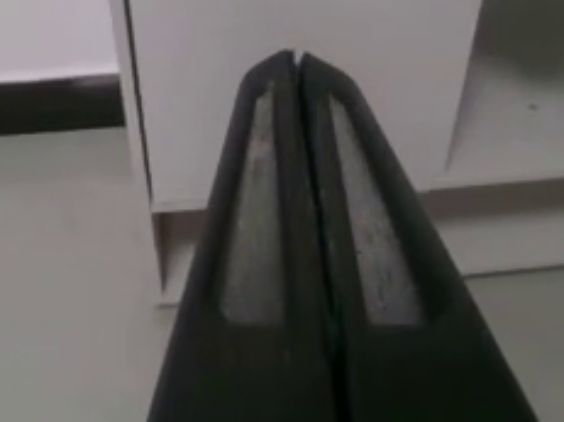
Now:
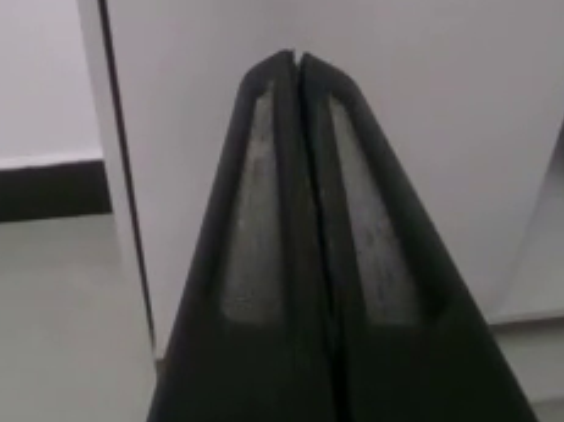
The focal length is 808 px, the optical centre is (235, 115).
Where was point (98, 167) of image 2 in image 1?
[114, 86]
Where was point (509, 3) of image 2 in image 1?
out of view
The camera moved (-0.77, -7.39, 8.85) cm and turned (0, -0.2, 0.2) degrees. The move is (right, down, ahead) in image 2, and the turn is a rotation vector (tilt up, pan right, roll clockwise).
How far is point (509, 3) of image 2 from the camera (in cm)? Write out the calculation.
Match in image 1: out of view, so can't triangulate
Depth by eye ≈ 32.0 cm
